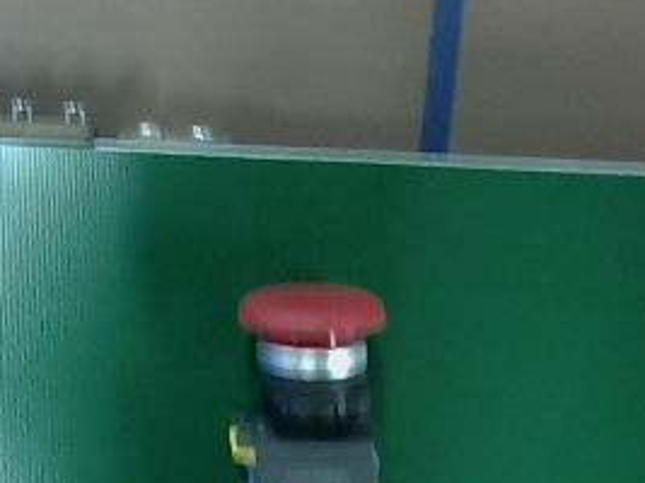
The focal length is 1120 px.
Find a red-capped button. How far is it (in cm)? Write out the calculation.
Position in the image: (288, 312)
Endpoints: (240, 315), (385, 315)
Size in the image = 385 - 240 = 145 px
Actual size ≈ 4.0 cm
Depth = focal length * actual size / size in the image = 1120 * 4.0 / 145 = 30.9 cm
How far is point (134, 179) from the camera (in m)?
0.311
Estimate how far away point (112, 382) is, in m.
0.321
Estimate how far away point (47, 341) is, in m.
0.318
